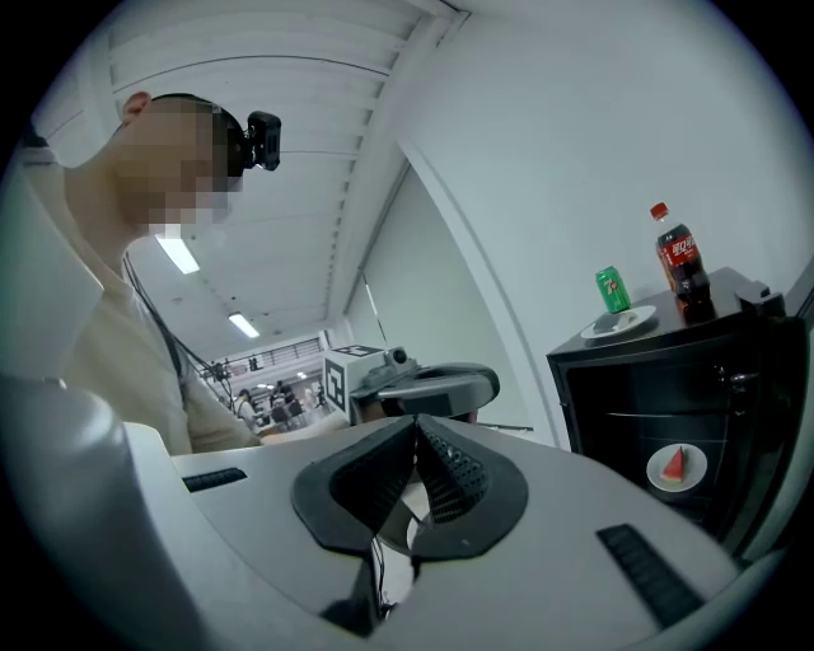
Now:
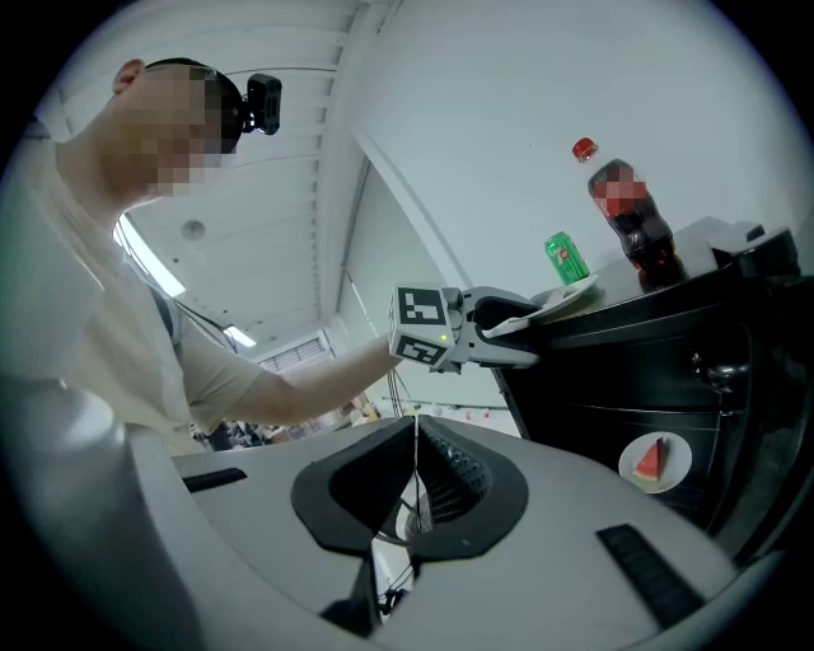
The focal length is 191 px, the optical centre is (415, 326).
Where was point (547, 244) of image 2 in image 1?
[598, 276]
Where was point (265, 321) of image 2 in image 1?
[271, 313]
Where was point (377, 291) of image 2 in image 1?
[392, 297]
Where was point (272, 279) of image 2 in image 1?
[287, 272]
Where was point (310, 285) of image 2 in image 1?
[323, 284]
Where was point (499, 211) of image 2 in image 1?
[547, 238]
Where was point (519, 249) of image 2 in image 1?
[563, 276]
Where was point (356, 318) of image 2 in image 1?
[364, 321]
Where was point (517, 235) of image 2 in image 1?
[562, 263]
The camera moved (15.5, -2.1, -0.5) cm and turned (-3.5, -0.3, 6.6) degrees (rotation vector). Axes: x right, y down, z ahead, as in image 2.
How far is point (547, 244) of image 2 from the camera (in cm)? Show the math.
Match in image 1: (598, 276)
Lens distortion: too large to triangulate
Depth by eye ~ 36.2 cm
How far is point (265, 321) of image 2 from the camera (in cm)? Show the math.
Match in image 1: (271, 313)
Lens distortion: too large to triangulate
Depth by eye ~ 315.8 cm
